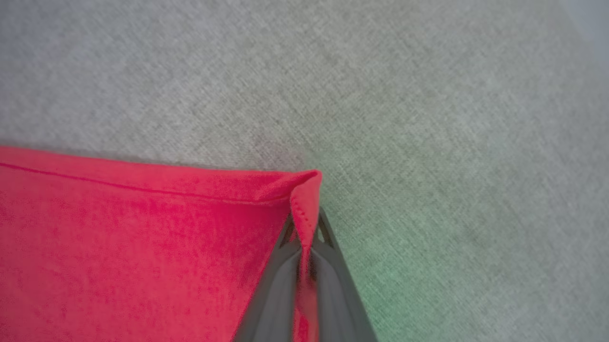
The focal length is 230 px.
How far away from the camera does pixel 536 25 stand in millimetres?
109

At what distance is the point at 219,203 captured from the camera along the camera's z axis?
0.100 m

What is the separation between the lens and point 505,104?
0.105 meters

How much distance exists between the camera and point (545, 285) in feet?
0.345

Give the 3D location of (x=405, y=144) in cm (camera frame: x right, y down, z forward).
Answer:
(4.4, -2.0, 10.3)

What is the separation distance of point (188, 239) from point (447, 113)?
12.7 centimetres

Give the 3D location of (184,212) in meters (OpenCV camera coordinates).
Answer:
(-0.052, 0.010, 0.100)

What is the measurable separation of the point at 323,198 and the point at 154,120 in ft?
0.269

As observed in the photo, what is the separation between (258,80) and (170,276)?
3.70 inches

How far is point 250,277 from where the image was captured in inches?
3.96

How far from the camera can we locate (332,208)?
0.336ft

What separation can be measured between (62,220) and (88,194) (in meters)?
0.018

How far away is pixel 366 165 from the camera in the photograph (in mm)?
103

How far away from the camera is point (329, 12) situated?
0.337 ft

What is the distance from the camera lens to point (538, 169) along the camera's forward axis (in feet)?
0.345

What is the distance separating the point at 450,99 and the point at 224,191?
0.108m

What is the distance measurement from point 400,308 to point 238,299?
0.236ft

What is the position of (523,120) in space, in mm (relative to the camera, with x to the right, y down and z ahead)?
(102, -32, 105)
